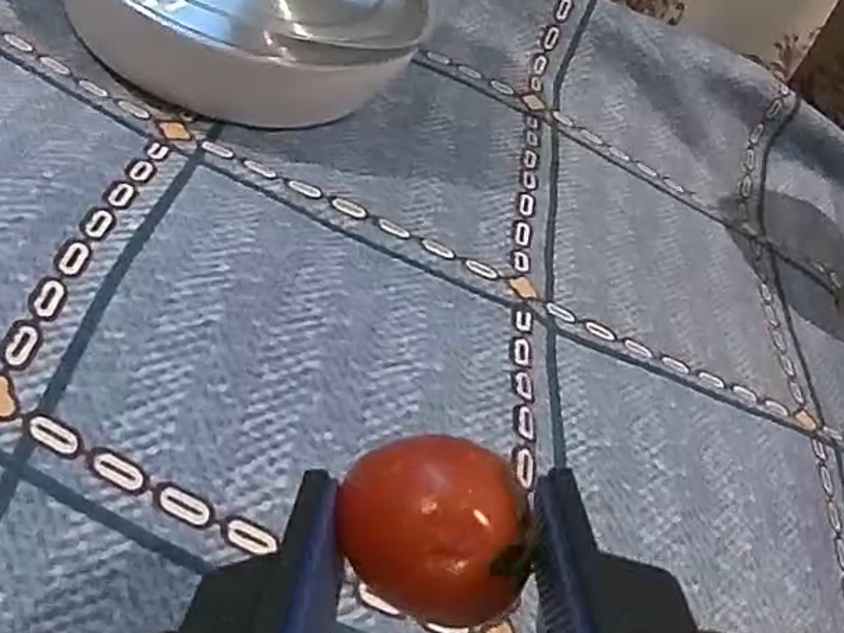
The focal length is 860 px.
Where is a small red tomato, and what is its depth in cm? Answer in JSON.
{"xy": [434, 522], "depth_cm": 11.3}
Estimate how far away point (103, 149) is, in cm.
23.9
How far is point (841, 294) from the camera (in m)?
0.414
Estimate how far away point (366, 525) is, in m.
0.115
